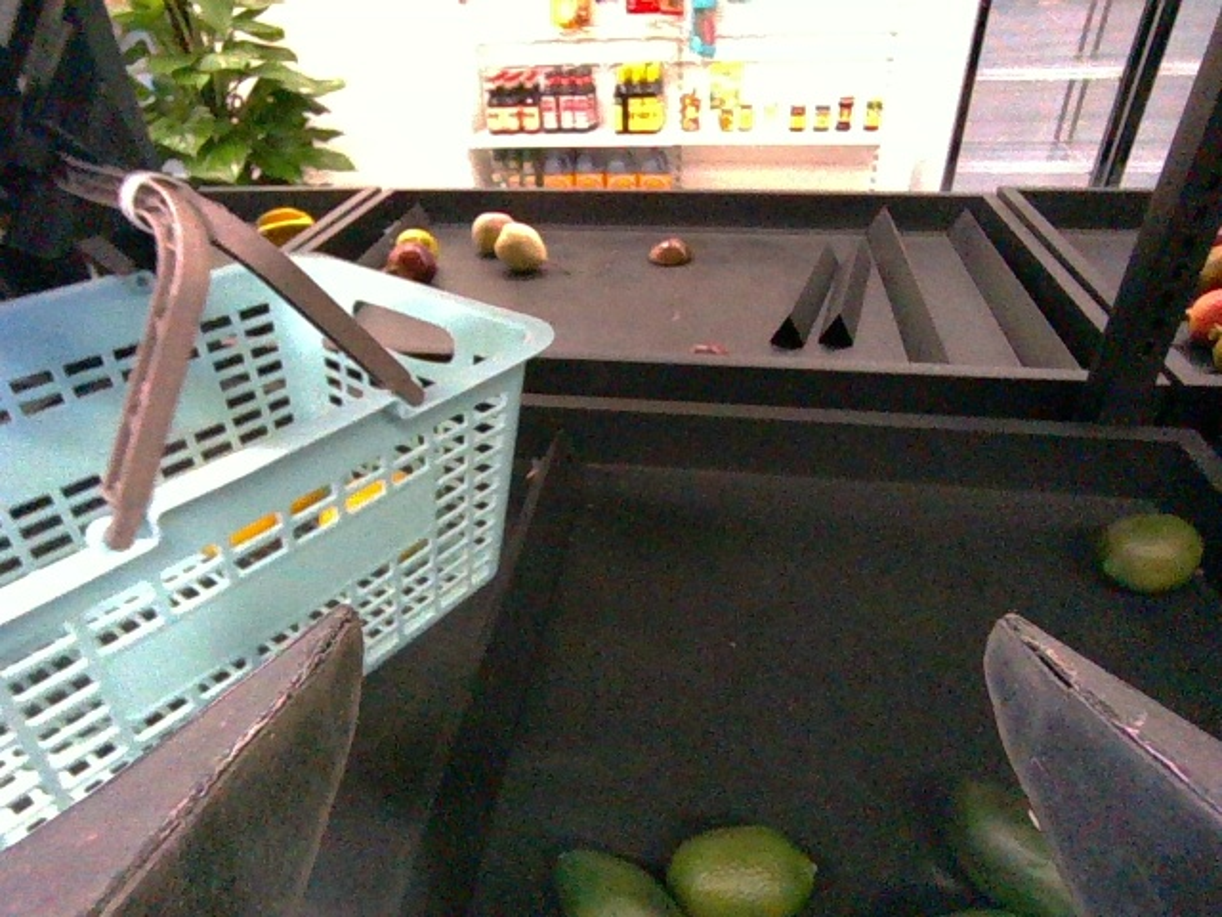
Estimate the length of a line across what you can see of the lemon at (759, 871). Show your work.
Actual span ~ 8.5 cm
Opposite edges: (667, 871), (814, 871)
Apparent span = 814 - 667 = 147 px
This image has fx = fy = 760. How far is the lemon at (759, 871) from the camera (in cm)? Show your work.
Depth = focal length * actual span / apparent span = 760 * 8.5 / 147 = 43.9 cm
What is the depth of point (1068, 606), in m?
0.658
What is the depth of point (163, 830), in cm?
6.2
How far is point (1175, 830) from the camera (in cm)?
7.0
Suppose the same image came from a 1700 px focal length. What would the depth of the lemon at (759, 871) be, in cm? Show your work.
Depth = focal length * actual span / apparent span = 1700 * 8.5 / 147 = 98.3 cm
